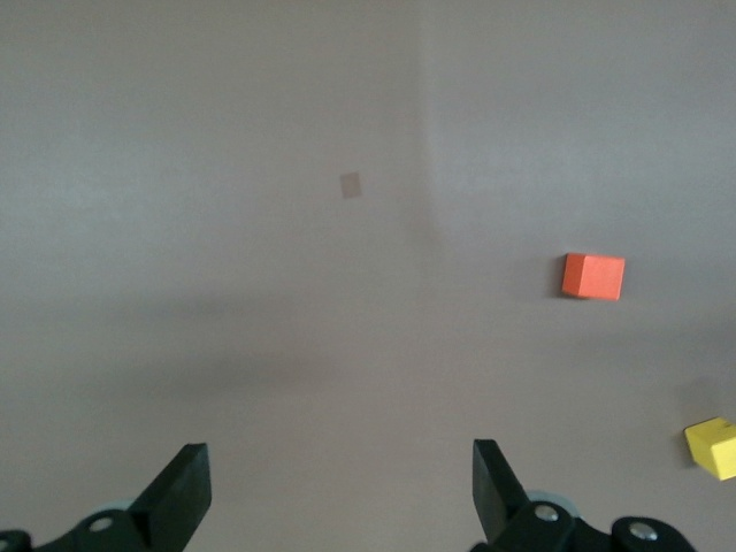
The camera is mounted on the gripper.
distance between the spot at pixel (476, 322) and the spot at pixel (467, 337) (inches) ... 1
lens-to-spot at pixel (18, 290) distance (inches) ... 22
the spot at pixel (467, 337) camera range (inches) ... 23
